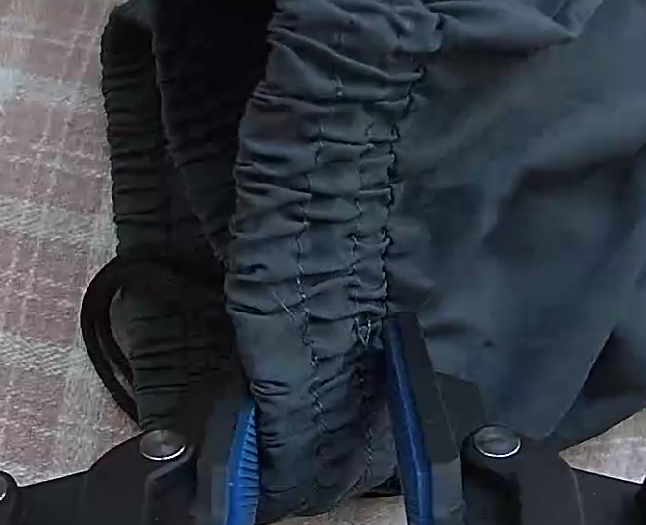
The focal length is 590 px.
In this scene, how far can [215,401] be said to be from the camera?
0.101 metres

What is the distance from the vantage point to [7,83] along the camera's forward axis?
7.35 inches

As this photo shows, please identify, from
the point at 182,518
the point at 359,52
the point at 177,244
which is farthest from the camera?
the point at 177,244

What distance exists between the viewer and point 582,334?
0.522 ft

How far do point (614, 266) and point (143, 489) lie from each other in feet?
0.460

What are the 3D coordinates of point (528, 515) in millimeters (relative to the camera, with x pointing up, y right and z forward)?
(-34, 26, 70)

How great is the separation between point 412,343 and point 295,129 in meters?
0.046

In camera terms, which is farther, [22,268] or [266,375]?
[22,268]

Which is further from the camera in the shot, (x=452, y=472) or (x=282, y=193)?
(x=282, y=193)

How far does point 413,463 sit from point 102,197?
14.8 centimetres

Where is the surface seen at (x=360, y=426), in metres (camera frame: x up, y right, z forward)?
(-0.035, 0.008, 0.124)

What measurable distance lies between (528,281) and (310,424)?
0.076 metres

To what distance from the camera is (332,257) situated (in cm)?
11.5

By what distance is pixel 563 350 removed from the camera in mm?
159

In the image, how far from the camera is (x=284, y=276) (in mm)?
110

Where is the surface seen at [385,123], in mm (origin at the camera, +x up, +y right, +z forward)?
(27, 12, 114)

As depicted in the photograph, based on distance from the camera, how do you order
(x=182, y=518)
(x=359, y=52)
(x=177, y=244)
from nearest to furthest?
(x=182, y=518)
(x=359, y=52)
(x=177, y=244)

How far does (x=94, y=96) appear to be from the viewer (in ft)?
0.639

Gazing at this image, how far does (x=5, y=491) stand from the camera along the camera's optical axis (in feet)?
0.243

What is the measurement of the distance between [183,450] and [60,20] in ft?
0.577

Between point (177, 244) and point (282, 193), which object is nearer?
point (282, 193)

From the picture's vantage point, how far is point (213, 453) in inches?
3.49

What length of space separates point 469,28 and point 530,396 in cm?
10.2
